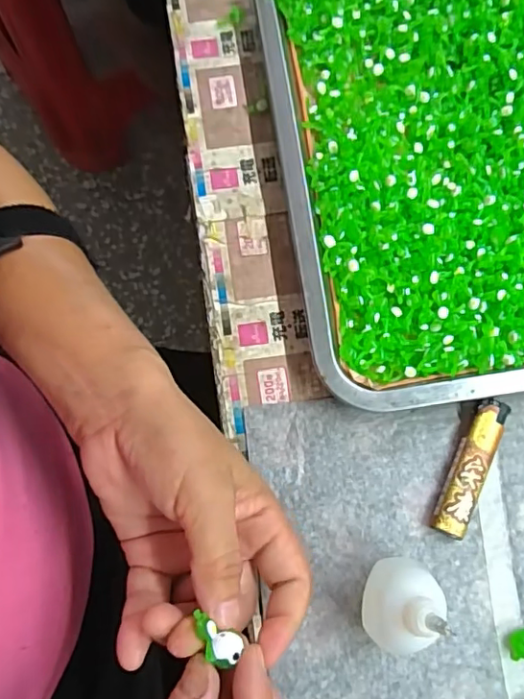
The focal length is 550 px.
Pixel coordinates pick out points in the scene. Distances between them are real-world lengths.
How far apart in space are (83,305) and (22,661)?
7.96 inches

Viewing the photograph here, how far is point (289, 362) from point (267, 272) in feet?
0.192

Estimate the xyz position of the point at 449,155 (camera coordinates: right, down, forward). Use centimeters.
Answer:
(11.8, -11.4, 34.8)

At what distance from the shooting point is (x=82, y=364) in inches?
10.60

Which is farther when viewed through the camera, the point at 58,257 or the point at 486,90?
the point at 486,90

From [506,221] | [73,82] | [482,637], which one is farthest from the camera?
[73,82]

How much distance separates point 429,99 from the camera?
364 millimetres

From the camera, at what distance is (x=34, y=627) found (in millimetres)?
309

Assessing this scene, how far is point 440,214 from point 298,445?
0.157 metres

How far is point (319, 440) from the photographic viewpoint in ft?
0.997

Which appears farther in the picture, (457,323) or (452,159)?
(452,159)

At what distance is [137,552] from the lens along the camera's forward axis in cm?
25.8

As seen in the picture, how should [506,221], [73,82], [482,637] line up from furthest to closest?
[73,82]
[506,221]
[482,637]

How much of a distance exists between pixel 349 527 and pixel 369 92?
0.269 metres

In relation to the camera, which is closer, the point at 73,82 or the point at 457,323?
the point at 457,323

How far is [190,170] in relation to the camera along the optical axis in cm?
37.1

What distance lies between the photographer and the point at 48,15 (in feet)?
3.403

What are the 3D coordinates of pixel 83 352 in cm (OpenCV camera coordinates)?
(-8.1, 0.6, 27.2)

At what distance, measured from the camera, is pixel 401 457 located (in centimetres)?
29.7

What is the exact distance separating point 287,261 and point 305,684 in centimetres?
24.2

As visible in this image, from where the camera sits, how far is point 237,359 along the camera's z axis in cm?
32.6

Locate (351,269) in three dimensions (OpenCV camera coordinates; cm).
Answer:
(5.3, -4.1, 31.4)

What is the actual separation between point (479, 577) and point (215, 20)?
0.390 m
